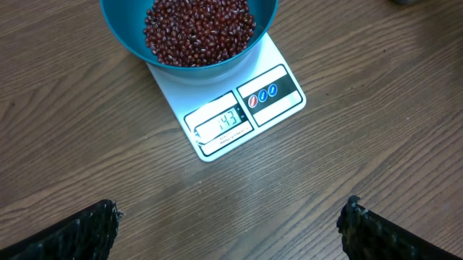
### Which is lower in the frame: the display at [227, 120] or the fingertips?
In the frame, the fingertips appear lower than the display at [227, 120].

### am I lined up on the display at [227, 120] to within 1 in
nope

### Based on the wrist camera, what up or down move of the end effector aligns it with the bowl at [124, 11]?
A correction of 3 in up.

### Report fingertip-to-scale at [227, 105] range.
About 8 in from the scale.

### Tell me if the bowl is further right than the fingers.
nope

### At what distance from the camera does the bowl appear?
Close to 10 in.

